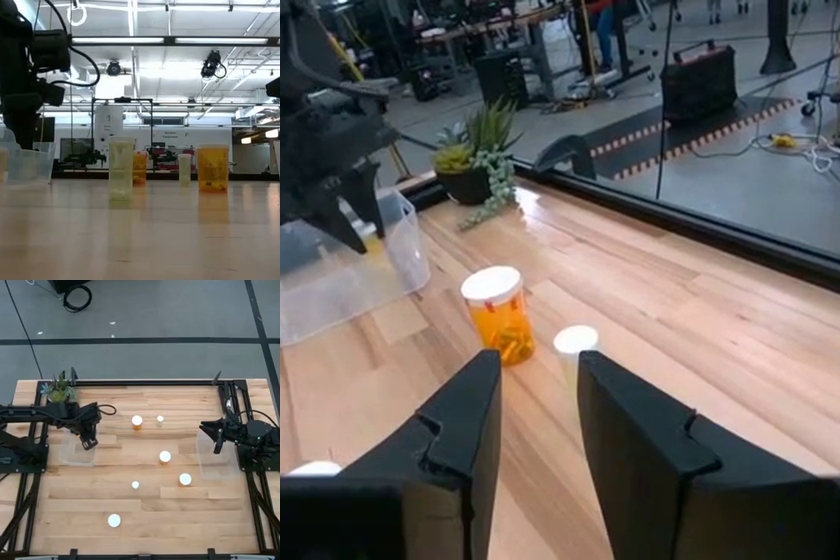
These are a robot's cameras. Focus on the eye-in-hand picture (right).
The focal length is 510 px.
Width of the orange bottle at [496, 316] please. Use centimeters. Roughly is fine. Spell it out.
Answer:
Four centimetres
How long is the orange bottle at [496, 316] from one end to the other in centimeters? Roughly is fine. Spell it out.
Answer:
Eight centimetres
